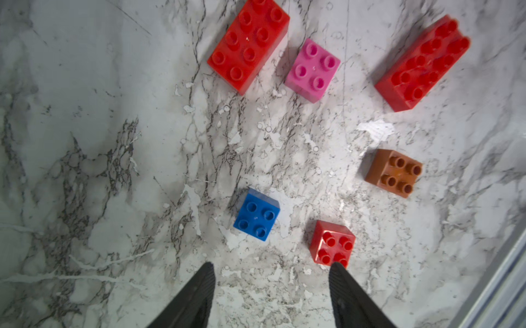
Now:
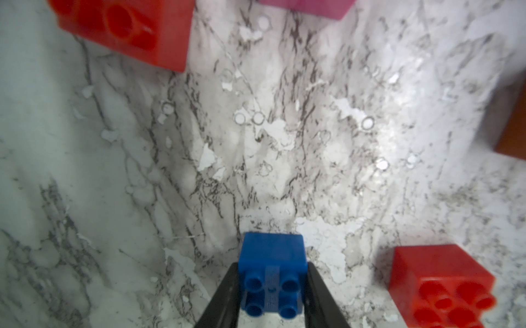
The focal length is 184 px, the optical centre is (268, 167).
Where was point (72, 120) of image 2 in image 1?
[172, 93]
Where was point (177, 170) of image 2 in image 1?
[217, 139]
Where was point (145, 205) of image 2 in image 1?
[188, 153]
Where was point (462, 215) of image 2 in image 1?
[350, 209]
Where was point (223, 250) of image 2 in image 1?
[223, 196]
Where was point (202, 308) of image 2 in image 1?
[190, 237]
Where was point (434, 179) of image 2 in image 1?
[339, 186]
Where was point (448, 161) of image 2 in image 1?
[346, 178]
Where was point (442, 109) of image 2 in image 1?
[346, 153]
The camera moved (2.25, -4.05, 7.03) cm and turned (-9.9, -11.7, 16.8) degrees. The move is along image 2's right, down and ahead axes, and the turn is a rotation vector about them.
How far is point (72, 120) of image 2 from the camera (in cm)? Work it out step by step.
Same point in image 1: (172, 93)
Lens distortion: small
Without the rotation = (172, 93) rotated by (9.9, 11.7, -16.8) degrees = (190, 89)
Shift in x = 190 − 72 = 118 px
Pixels from centre = 190 − 268 = -78 px
Depth = (focal length × move right − pixels from centre × move ahead) / shift = (184 × 2.25 − (-78) × 7.03) / 118 = (414 − (-548.34)) / 118 = 962.34 / 118 = 8.2 cm
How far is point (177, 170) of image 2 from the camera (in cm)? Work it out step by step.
Same point in image 1: (217, 139)
Lens distortion: small
Without the rotation = (217, 139) rotated by (9.9, 11.7, -16.8) degrees = (244, 118)
Shift in x = 244 − 177 = 67 px
Pixels from centre = 244 − 268 = -24 px
Depth = (focal length × move right − pixels from centre × move ahead) / shift = (184 × 2.25 − (-24) × 7.03) / 67 = (414 − (-168.72)) / 67 = 582.72 / 67 = 8.7 cm
